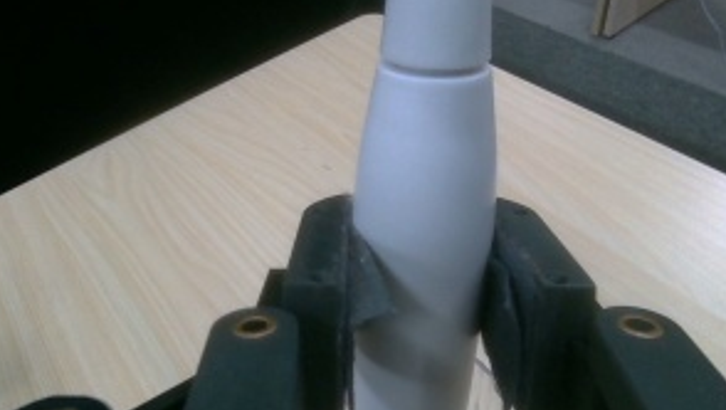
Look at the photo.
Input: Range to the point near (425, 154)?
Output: 3.2 in
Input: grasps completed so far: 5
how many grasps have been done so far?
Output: 5 grasps
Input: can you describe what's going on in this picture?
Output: a dark two-jaw gripper is holding a smooth, pale grey-white tapered object upright. behind it is a light wood-look table, with grey floor at the upper right and a very dark area at the upper left.
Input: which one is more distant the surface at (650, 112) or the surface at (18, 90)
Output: The surface at (650, 112)
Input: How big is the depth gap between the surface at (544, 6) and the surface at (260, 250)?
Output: 54.1 in
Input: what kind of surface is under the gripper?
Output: a light wood-grain tabletop
